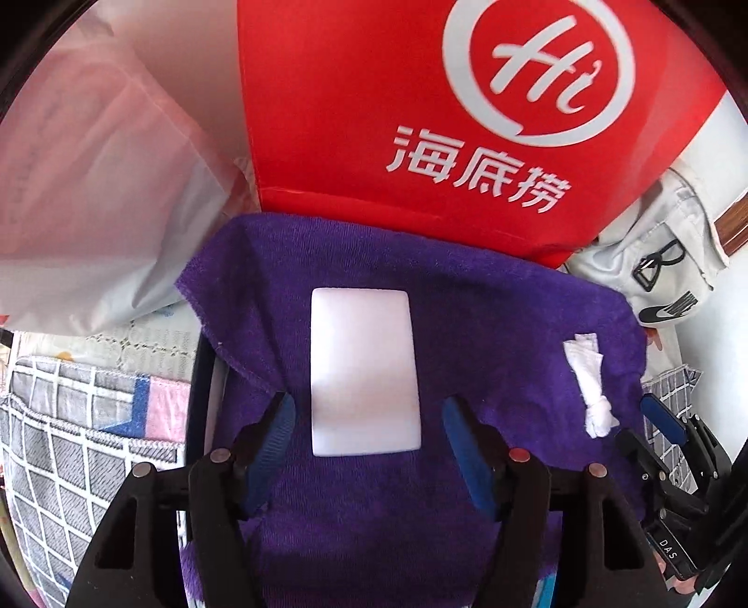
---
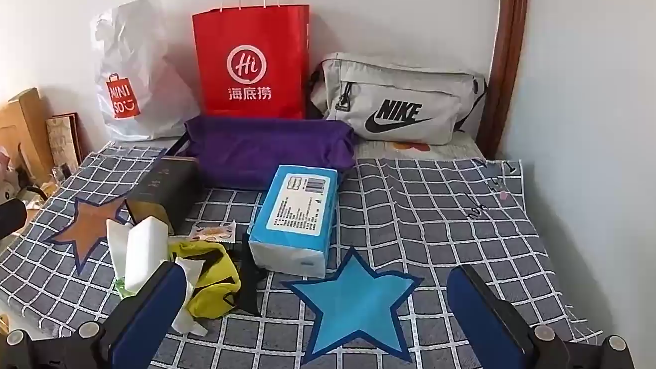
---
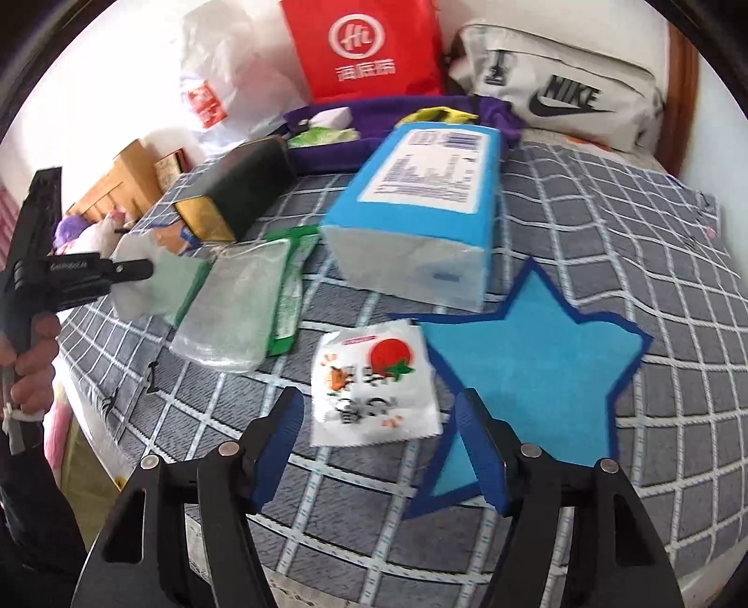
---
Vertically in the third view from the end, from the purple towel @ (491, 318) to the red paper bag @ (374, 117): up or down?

up

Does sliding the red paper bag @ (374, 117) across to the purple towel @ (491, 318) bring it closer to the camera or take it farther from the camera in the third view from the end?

farther

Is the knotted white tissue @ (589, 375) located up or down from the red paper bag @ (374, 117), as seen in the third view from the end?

down

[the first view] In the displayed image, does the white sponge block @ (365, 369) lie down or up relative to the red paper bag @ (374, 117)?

down

